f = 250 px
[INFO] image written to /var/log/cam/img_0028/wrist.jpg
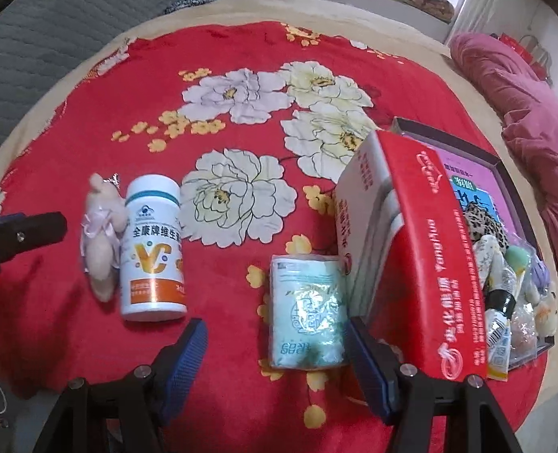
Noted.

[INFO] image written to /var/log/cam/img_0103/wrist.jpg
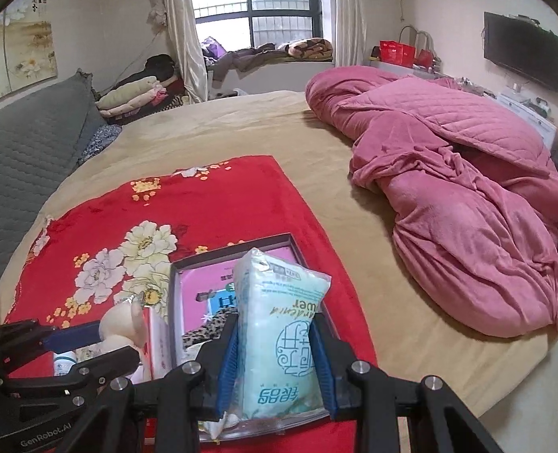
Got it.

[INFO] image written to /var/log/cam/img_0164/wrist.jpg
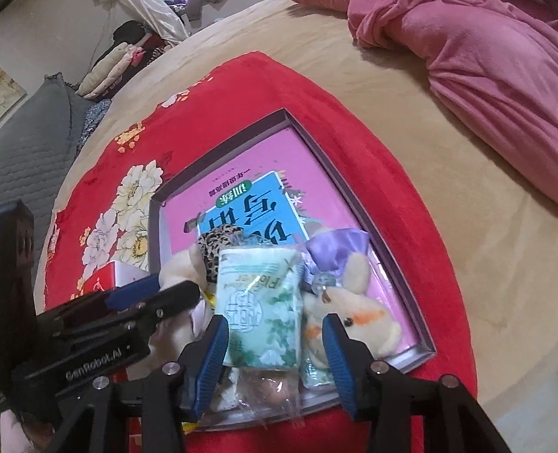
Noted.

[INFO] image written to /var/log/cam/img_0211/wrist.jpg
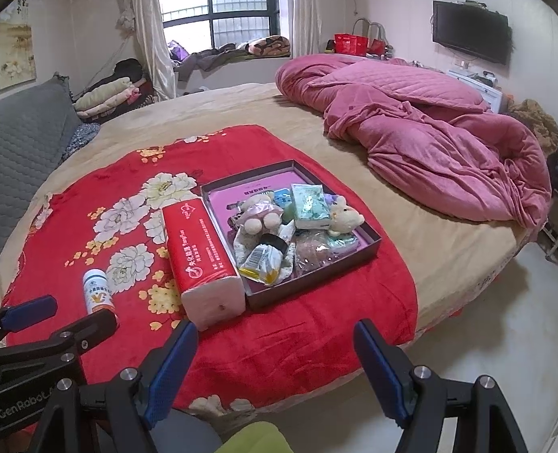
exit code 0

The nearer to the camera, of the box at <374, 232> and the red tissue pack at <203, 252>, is the red tissue pack.
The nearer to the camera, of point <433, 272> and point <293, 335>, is point <293, 335>.
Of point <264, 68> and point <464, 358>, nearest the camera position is point <464, 358>.
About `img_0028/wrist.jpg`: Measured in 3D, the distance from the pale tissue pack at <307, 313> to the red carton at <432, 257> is 3.3 in.
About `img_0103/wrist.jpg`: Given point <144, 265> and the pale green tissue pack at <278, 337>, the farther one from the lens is point <144, 265>.
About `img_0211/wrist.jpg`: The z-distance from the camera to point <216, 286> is 10.4 in.
